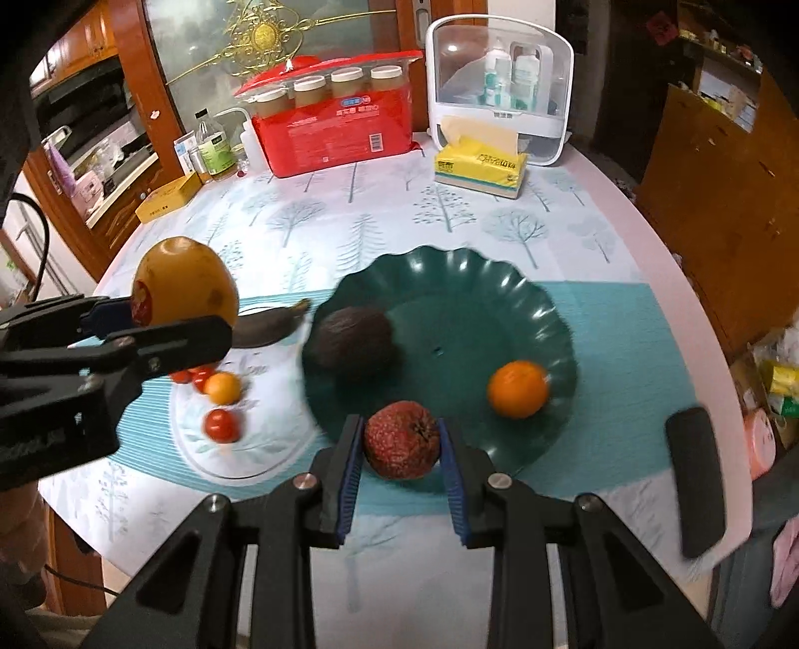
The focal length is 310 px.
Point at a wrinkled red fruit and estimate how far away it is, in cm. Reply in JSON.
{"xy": [402, 440], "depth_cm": 10.2}
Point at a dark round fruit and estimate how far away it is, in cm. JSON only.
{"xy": [352, 342], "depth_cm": 23.3}
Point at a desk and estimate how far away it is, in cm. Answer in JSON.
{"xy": [623, 239], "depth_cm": 35.0}
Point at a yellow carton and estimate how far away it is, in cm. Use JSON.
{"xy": [167, 197], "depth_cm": 50.7}
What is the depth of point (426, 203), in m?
0.408
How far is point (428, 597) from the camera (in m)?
0.168
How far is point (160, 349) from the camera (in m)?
0.074
